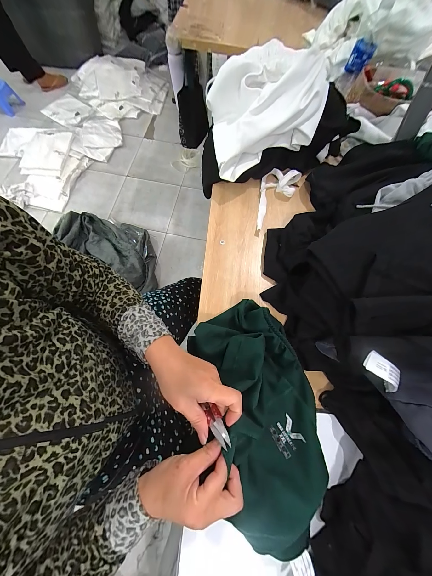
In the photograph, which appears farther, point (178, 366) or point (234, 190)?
point (234, 190)

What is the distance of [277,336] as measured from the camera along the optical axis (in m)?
0.383

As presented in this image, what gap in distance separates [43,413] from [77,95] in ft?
7.443

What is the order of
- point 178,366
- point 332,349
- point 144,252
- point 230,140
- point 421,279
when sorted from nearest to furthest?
point 178,366
point 421,279
point 332,349
point 230,140
point 144,252

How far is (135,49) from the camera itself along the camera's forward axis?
176.4cm

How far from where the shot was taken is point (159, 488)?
23.8 centimetres

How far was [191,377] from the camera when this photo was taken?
0.267 metres

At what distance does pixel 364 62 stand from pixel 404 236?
700 millimetres

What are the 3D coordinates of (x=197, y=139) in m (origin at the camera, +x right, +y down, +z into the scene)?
(-0.095, -0.766, 1.100)

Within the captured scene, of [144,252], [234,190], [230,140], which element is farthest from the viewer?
[144,252]

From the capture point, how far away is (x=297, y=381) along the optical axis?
37.4 cm

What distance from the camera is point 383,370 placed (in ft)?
1.079

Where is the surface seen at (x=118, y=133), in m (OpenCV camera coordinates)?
(-0.688, -1.090, 1.504)

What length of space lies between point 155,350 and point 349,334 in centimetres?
31.1

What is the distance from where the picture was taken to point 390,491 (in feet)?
0.984

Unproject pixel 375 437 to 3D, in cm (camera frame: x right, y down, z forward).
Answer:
(25.3, 23.6, 33.7)

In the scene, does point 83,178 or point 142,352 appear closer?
point 142,352

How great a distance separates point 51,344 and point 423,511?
0.504 meters

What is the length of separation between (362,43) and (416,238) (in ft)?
2.547

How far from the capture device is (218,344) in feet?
1.274

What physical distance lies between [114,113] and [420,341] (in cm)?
214.1

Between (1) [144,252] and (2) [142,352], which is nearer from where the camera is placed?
(2) [142,352]

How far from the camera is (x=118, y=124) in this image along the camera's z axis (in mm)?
1553
